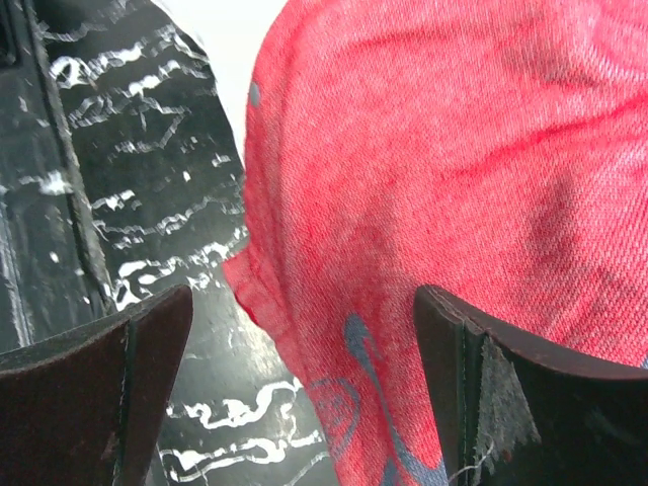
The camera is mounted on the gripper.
What depth does the camera see the surface at (139,235) at, in millimeters? Format: JSON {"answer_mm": 362}
I need to know: is the surface at (87,459) nearer the camera than the surface at (452,260) is? Format: JSON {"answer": true}
What's the z-distance of the surface at (475,426) from the camera, in millimeters? Format: JSON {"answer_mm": 95}
